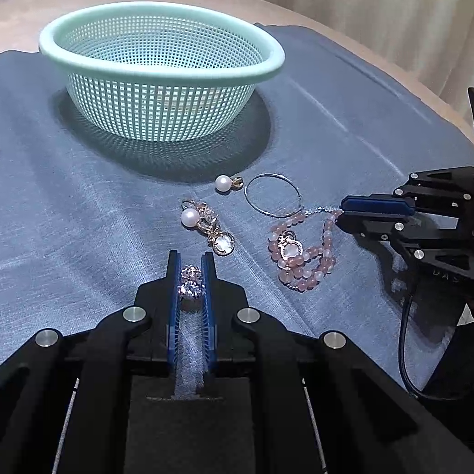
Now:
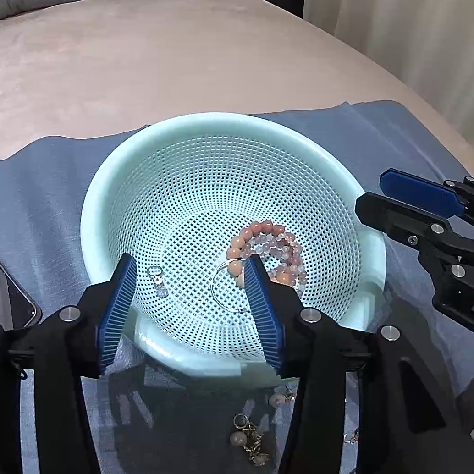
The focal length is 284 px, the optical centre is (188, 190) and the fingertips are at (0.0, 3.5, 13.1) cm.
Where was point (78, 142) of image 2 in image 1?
[32, 54]
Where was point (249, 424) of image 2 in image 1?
[198, 202]
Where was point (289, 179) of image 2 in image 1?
[211, 42]
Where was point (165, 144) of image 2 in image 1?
[104, 17]
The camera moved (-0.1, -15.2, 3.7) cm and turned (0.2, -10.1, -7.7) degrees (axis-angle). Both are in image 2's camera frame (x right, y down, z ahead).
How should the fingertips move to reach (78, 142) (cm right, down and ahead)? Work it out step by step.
Same point in image 1: (32, 54)
Lens distortion: too large to triangulate
Depth by eye ≈ 29.8 cm
Right of the camera ≈ -12.4 cm
Down from the camera ≈ -5.3 cm
Offset = (right, down, depth) - fingertips = (-12.4, -5.3, 29.8) - (0.0, 3.5, 13.1) = (-12.4, -8.8, 16.7) cm
Between the fingers? no
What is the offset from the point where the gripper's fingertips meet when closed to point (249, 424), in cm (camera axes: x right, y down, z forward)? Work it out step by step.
Same point in image 1: (198, 202)
Lens distortion: too large to triangulate
Depth by eye ≈ 14.7 cm
Right of the camera ≈ 4.3 cm
Down from the camera ≈ 16.8 cm
Offset = (right, down, depth) - fingertips = (4.3, 16.8, 14.7) - (0.0, 3.5, 13.1) = (4.3, 13.3, 1.6) cm
Between the fingers? no
